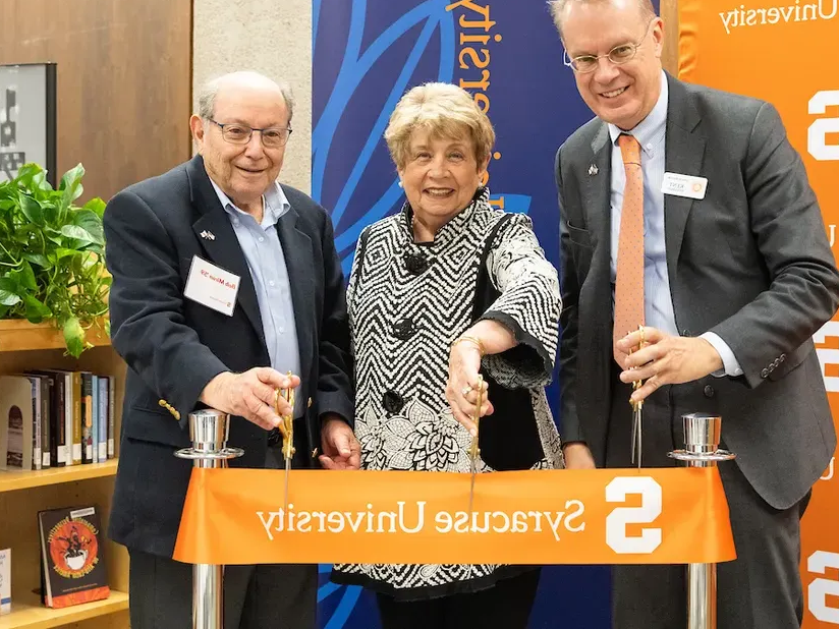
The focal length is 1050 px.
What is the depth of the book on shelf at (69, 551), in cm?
340.4
